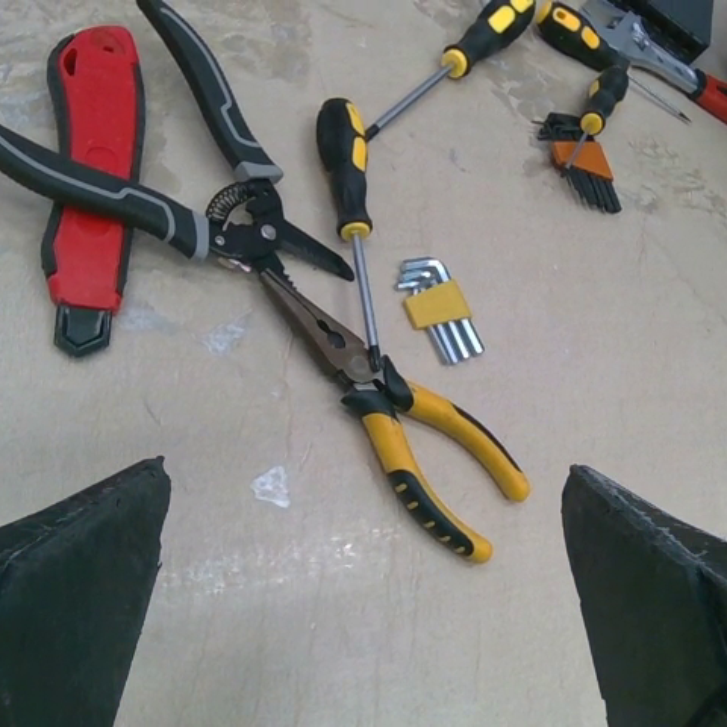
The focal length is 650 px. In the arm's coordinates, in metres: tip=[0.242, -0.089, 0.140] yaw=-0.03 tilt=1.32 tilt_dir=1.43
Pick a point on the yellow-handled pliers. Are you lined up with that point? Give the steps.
Yellow-handled pliers: pixel (391, 450)
Where the gripper would land if lowered straight down: (244, 566)
Offset right in the image ≈ 0.056 m
Offset up in the image ≈ 0.052 m
Image right, in the arm's axes = (cos(yaw), sin(yaw)) = (cos(-0.03), sin(-0.03)) = (1.000, -0.030)
Image up, in the arm's axes = (-sin(yaw), cos(yaw)) = (0.030, 1.000)
Move = offset right · image right + offset up · image up = 0.056 · (1.000, -0.030) + 0.052 · (0.030, 1.000) = (0.058, 0.050) m
New position = tip + move = (0.242, -0.089) + (0.058, 0.050) = (0.300, -0.039) m
Distance to move = √(0.058² + 0.050²) = 0.077 m
Lined up (within 0.02 m)? 0.077 ≥ 0.02, so no
